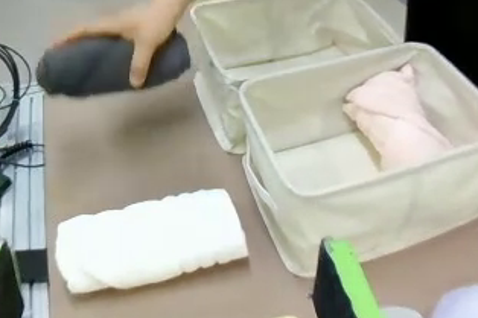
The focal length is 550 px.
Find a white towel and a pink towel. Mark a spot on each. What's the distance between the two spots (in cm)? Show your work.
White towel: at (149, 242), depth ≈ 60.4 cm
Pink towel: at (387, 110), depth ≈ 69.2 cm
Offset across the image ≈ 34.1 cm
Depth offset = 69.2 - 60.4 = 8.8 cm
Distance = √(offset across the image² + depth offset²) = √(34.1² + 8.8²) = 35.2 cm
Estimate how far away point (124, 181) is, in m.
0.778
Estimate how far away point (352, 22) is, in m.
0.906
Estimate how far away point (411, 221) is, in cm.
57.9
